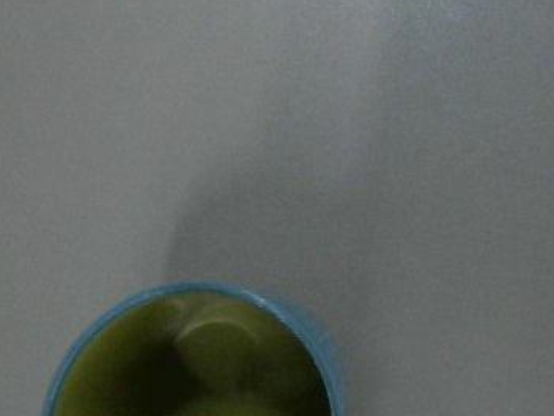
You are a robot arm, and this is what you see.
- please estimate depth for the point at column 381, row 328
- 295 mm
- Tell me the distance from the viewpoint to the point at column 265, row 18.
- 317 mm
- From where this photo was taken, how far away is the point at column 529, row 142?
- 295 mm
